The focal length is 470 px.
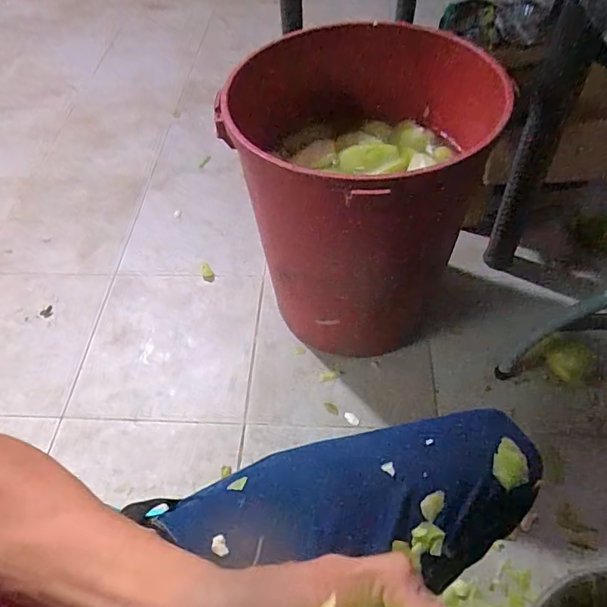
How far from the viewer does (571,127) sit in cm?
93.6

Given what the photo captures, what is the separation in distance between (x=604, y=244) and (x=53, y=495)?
128.6 cm

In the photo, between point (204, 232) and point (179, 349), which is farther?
point (204, 232)

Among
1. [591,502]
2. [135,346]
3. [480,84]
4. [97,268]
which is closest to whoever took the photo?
[480,84]

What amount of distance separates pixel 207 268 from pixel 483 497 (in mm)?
932

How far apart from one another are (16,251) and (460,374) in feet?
4.030

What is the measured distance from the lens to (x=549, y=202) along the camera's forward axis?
3.695 ft

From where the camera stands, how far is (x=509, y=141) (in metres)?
0.960

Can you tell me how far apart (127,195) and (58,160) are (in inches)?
14.21

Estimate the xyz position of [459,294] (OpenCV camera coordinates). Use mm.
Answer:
(332, -18, 994)

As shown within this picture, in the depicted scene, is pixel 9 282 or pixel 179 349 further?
pixel 9 282

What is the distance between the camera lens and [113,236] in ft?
4.124

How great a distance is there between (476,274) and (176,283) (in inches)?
30.44

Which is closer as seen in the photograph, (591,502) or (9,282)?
(591,502)

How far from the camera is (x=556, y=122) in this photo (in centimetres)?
92.7

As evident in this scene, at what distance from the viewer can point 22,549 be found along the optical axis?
0.262m

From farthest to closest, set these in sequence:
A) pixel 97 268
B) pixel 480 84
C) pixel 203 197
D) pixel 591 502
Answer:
pixel 203 197, pixel 97 268, pixel 591 502, pixel 480 84

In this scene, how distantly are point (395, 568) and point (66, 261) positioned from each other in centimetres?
127.8

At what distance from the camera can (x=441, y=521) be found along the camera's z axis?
419 mm

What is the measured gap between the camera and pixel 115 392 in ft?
3.342

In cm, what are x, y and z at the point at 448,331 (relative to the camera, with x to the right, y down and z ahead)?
(31.0, 5.9, 100.3)

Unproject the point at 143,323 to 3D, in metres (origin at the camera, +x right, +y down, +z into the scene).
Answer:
(-0.386, 0.048, 1.125)

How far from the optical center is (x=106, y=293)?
118.0cm
